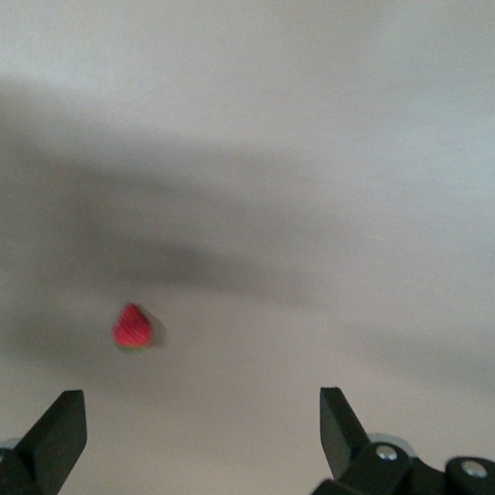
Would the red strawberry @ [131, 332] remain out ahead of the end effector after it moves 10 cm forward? Yes
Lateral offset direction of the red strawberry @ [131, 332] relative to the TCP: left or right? Left
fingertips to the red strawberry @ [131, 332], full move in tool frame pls Left by 7.2 cm; down by 3.3 cm; forward by 17.8 cm
